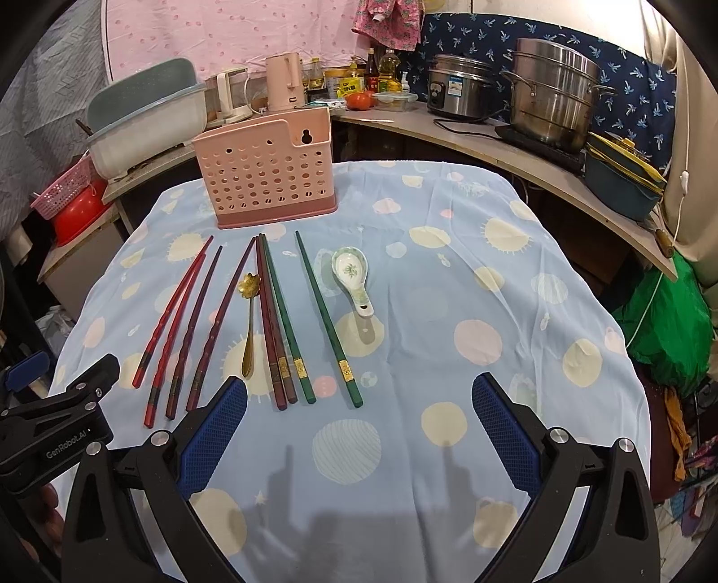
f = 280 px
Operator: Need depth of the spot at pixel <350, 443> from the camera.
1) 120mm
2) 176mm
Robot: 2) 176mm
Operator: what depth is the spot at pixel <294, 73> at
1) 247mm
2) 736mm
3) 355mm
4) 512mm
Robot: 2) 736mm
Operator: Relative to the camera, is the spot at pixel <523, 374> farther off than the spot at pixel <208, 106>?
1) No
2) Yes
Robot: 1) No
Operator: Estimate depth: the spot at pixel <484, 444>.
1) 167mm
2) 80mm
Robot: 1) 167mm
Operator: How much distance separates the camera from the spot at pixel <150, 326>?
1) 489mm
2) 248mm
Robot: 2) 248mm
